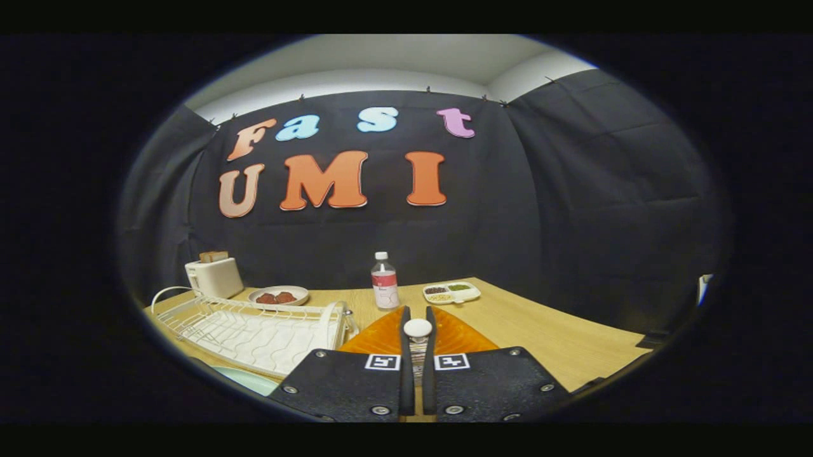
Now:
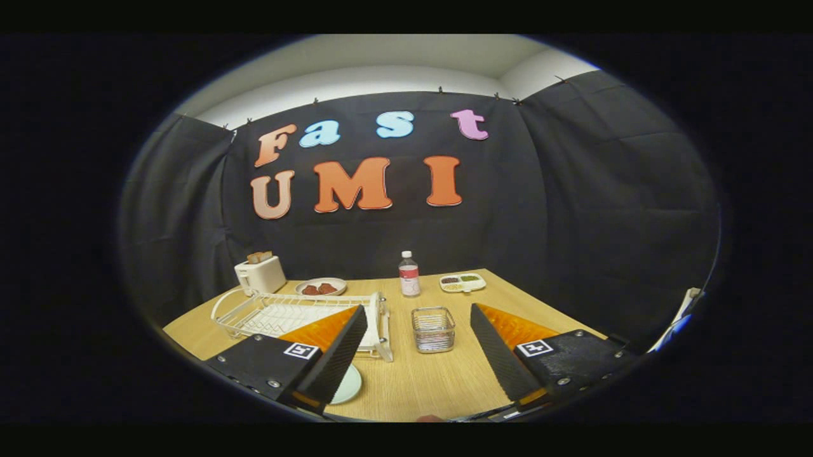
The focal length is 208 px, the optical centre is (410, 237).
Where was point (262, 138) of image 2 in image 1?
[240, 132]
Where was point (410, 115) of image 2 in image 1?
[395, 111]
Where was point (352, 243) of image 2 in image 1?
[320, 246]
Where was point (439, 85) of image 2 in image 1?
[428, 85]
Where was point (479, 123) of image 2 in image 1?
[465, 121]
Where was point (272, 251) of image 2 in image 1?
[228, 251]
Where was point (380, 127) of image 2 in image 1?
[361, 121]
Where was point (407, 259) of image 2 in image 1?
[382, 262]
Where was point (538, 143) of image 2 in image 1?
[527, 144]
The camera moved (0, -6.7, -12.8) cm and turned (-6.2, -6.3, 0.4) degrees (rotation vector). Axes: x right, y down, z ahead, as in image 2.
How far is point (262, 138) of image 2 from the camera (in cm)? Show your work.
Match in image 1: (240, 132)
Lens distortion: too large to triangulate
Depth by eye: about 77.1 cm
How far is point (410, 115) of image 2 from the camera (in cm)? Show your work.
Match in image 1: (395, 111)
Lens distortion: too large to triangulate
Depth by eye: about 82.0 cm
